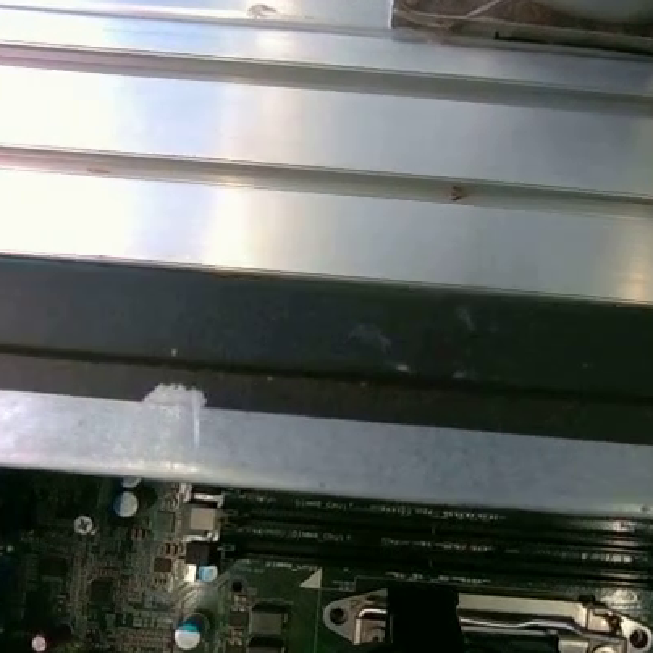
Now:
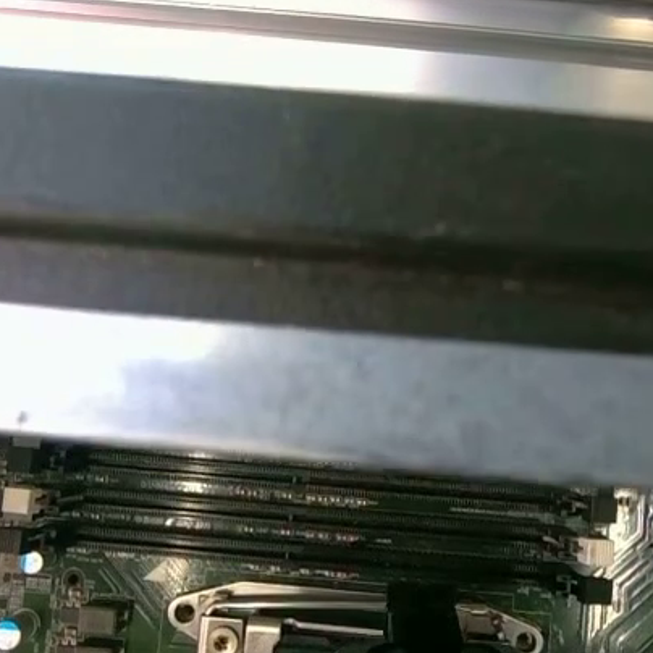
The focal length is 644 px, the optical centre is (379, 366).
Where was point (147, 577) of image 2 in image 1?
[303, 585]
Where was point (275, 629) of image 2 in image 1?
hidden
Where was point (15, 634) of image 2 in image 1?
[195, 635]
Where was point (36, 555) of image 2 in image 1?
[213, 566]
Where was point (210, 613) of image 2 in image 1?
[363, 616]
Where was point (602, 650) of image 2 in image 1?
out of view
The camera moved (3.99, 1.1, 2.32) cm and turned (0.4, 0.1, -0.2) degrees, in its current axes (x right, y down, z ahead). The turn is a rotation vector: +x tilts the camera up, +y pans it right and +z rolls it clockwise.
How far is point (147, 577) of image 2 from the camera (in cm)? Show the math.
Same point in image 1: (303, 585)
Lens distortion: small
Corrected for the turn = (303, 585) rotated by (-0.4, -0.1, 0.2) degrees = (301, 590)
Shift in x = 301 - 147 = 154 px
Pixels from centre = 301 - 379 = -78 px
Depth = (focal length * move right - pixels from centre * move ahead) / shift = (644 * 3.99 - (-78) * 2.32) / 154 = (2569.56 - (-180.96)) / 154 = 2750.52 / 154 = 17.9 cm
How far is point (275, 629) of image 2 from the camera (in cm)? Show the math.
Same point in image 1: hidden, so can't triangulate
Estimated depth: about 17.0 cm
